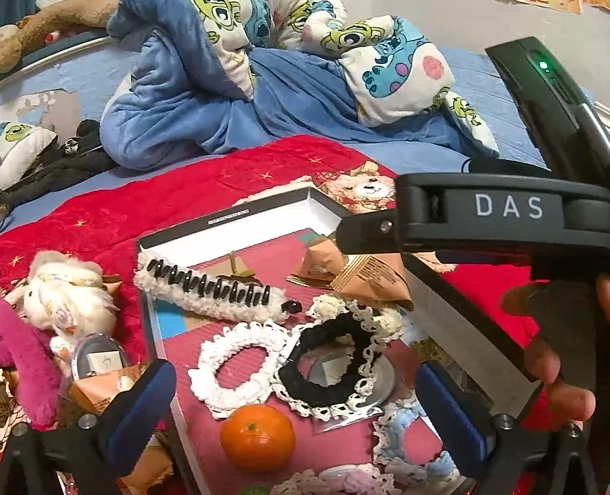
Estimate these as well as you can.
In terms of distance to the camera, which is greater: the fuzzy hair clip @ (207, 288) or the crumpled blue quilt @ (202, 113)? The crumpled blue quilt is further away.
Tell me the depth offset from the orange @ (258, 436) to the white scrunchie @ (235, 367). The white scrunchie @ (235, 367) sits 6.6 cm further back.
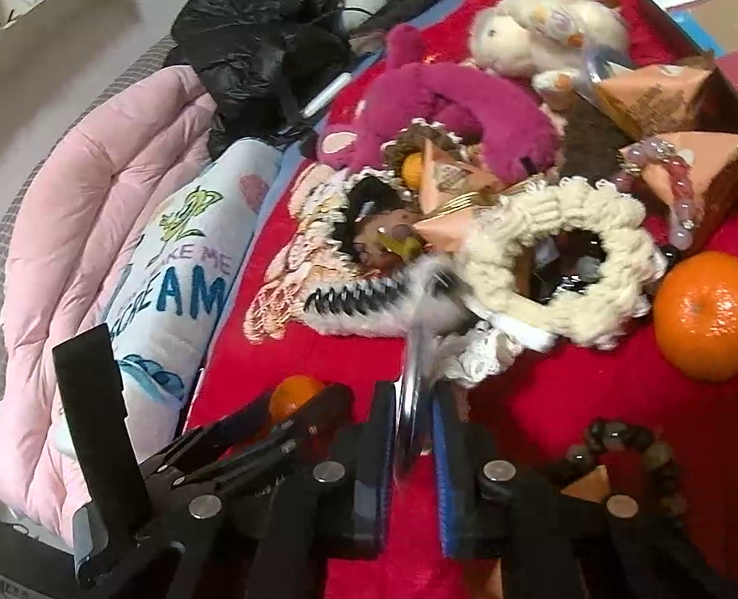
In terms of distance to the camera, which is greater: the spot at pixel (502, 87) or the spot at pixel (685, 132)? The spot at pixel (502, 87) is further away.
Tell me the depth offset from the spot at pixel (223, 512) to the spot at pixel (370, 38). The spot at pixel (370, 38) sits 68.6 cm further back.
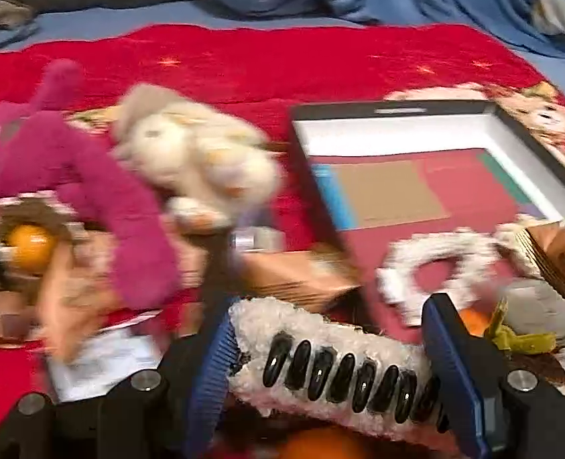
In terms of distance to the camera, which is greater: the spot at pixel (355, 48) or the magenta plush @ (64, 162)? The spot at pixel (355, 48) is further away.
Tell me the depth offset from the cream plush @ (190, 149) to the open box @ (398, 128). The open box @ (398, 128) sits 11.9 cm further back.
